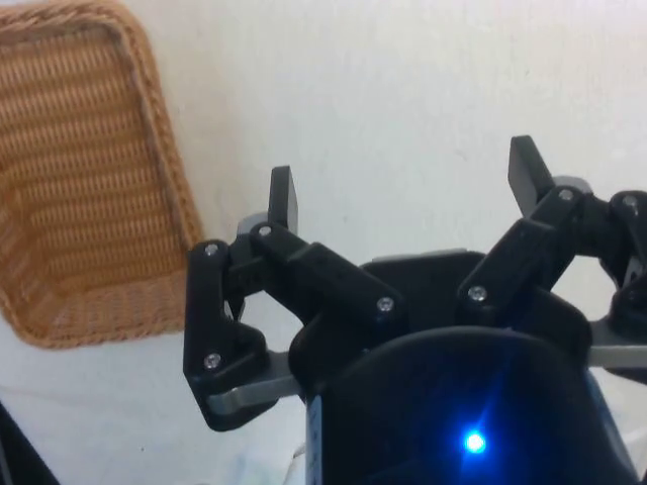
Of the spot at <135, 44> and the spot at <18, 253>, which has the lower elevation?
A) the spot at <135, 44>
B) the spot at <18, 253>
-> B)
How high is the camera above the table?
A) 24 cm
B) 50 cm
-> B)
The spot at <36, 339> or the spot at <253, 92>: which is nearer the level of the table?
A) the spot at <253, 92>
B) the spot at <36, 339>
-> A)
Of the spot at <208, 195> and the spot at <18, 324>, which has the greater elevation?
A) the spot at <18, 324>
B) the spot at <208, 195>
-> A)
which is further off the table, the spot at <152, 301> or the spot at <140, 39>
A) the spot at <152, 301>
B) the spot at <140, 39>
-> B)
